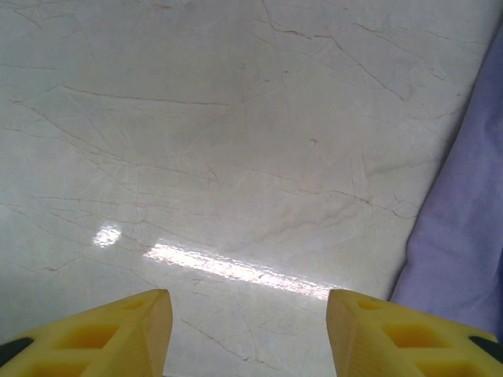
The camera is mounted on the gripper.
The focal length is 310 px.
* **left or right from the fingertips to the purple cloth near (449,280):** Right
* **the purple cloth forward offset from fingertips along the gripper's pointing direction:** 97 millimetres
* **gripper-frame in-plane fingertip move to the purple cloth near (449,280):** 143 millimetres to the right, 80 millimetres down
